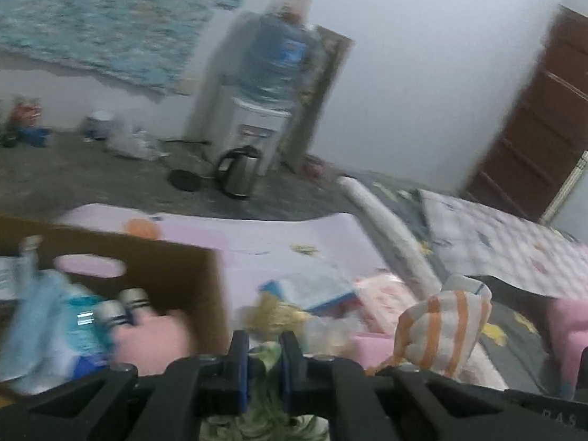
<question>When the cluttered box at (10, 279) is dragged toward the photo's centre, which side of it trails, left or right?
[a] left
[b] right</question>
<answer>a</answer>
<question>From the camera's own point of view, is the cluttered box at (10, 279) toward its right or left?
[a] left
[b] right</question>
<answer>a</answer>
